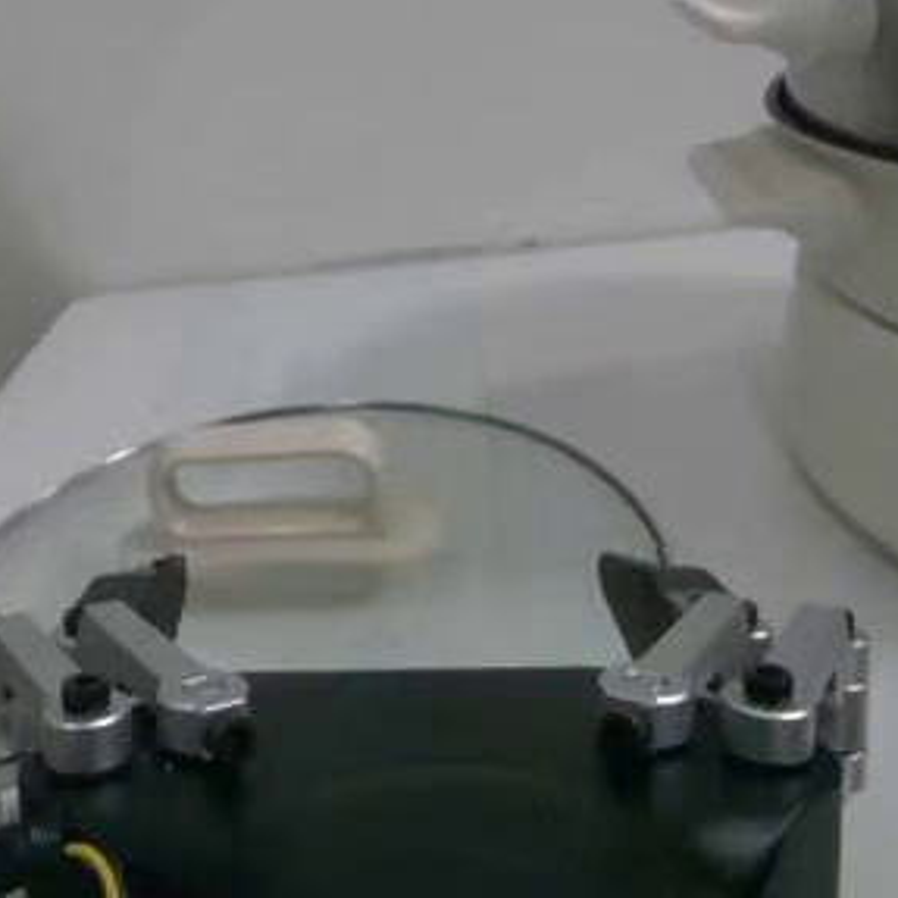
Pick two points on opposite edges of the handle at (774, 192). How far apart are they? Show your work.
Actual size: about 2.9 cm
Edges: (751, 225), (803, 154)
Size in pixels = sqrt((803 - 751)^2 + (225 - 154)^2) = 88 px
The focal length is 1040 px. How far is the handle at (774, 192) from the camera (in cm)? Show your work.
Distance = focal length * actual size / size in pixels = 1040 * 2.9 / 88 = 34.3 cm
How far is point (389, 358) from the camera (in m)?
0.57
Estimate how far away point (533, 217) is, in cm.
70.4
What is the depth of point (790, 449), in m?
0.42
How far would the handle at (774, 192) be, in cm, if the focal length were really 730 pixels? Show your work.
Distance = focal length * actual size / size in pixels = 730 * 2.9 / 88 = 24.1 cm
